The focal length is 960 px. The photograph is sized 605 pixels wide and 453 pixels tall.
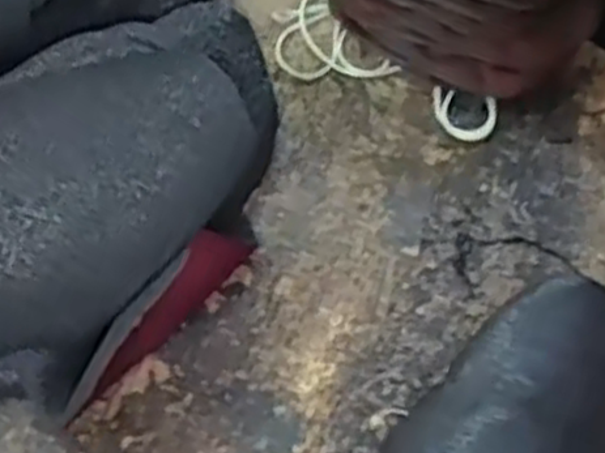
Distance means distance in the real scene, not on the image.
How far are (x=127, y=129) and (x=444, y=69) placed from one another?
0.13 m

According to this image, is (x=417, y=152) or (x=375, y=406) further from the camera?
(x=417, y=152)

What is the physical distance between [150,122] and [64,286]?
0.06 meters

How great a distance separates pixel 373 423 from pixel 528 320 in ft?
0.19

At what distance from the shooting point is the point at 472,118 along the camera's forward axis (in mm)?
363

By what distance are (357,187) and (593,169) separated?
0.09m

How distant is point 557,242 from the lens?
0.34 m

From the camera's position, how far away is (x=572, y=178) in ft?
1.16

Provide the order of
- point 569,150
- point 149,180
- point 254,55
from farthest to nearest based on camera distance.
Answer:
1. point 569,150
2. point 254,55
3. point 149,180

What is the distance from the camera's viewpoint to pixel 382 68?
36.7 cm

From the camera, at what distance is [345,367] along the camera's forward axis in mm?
306

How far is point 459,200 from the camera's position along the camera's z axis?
0.34 meters

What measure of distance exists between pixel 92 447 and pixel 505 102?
19.5 cm

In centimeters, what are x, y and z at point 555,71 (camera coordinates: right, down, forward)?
(9.6, -5.9, 36.4)

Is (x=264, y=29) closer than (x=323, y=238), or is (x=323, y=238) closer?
(x=323, y=238)

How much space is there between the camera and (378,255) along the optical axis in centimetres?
32.8

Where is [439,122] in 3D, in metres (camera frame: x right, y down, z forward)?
(0.051, -0.039, 0.358)

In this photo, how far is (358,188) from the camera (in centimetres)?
34.1

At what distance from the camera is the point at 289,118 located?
1.157 feet

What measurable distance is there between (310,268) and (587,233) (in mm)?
101

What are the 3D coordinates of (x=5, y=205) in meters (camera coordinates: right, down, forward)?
(-0.088, -0.006, 0.284)

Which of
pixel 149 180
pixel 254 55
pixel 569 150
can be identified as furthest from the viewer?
pixel 569 150

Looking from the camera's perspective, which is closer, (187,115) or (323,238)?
(187,115)
